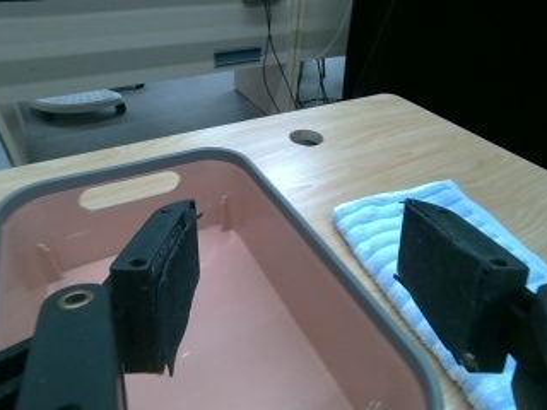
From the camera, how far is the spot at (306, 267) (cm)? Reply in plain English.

25.9 centimeters, roughly.

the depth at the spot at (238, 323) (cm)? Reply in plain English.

That's 28.8 centimeters.

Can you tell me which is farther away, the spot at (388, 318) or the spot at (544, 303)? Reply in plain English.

The spot at (388, 318) is deeper.

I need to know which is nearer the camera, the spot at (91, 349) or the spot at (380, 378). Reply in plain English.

The spot at (91, 349) is closest.

